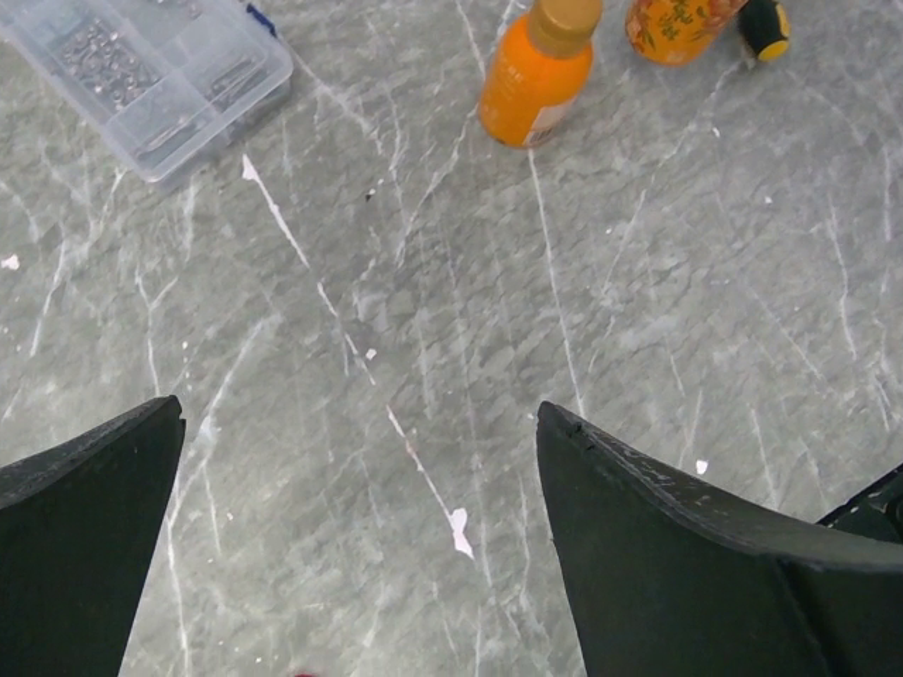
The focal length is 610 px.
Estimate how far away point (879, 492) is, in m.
0.427
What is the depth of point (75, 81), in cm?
41.7
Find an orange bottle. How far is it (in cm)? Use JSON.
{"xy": [541, 66], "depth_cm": 38.4}
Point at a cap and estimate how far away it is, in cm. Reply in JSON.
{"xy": [562, 28], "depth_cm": 35.6}
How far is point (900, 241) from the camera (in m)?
0.472
